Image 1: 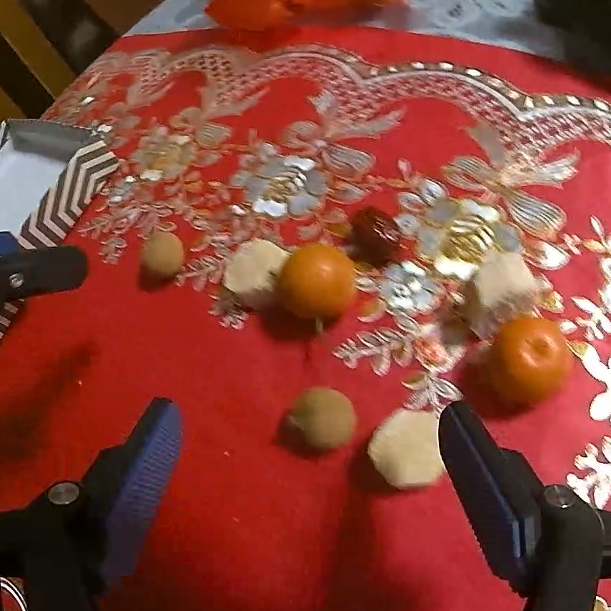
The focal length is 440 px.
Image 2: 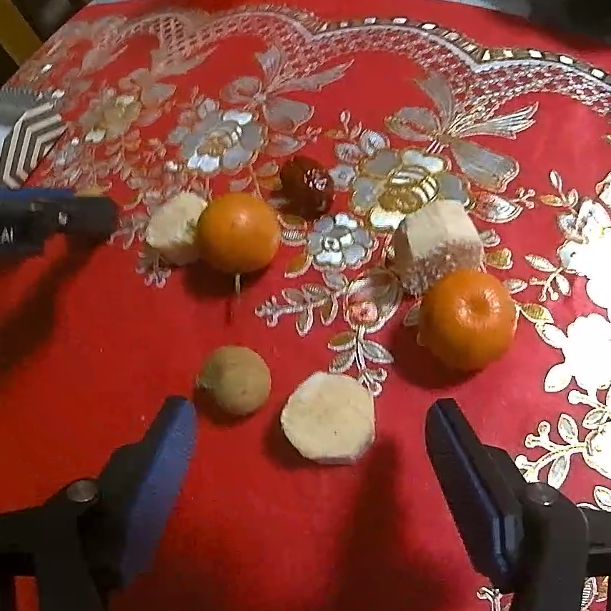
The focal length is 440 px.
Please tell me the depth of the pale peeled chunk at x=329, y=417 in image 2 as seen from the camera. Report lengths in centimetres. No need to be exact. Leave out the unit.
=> 14
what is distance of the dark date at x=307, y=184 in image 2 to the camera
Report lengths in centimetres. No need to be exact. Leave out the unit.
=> 18
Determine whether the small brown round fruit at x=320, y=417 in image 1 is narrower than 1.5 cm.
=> No.
